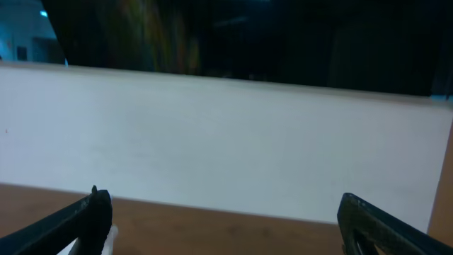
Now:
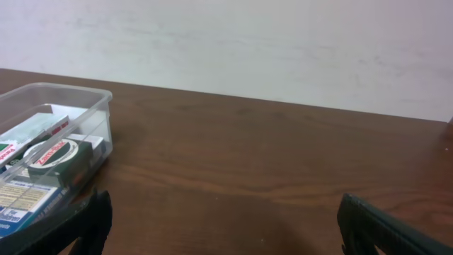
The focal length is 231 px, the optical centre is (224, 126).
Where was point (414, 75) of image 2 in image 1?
[379, 191]
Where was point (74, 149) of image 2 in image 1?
out of view
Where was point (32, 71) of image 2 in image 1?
[39, 186]
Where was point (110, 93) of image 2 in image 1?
[115, 228]
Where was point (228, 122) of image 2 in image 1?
[217, 242]
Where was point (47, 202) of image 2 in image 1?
out of view
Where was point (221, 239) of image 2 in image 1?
out of view
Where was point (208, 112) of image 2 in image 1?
[199, 230]
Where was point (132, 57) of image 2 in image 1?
[133, 175]
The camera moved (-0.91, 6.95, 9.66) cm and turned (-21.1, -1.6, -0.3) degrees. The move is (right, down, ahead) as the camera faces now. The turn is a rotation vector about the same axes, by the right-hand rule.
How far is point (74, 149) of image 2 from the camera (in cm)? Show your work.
Match in image 1: out of view, so can't triangulate
Estimated depth ≈ 29.1 cm
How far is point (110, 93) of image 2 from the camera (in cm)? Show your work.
Match in image 1: (115, 228)
Lens distortion: small
Corrected for the turn = (115, 228) rotated by (21.1, 1.6, 0.3) degrees = (131, 136)
Shift in y = 136 - 93 = 43 px
Pixels from centre = 136 - 126 = 10 px
Depth = (focal length × move down - pixels from centre × move ahead) / shift = (231 × 6.95 - 10 × 9.66) / 43 = (1605.45 - 96.6) / 43 = 1508.85 / 43 = 35.1 cm
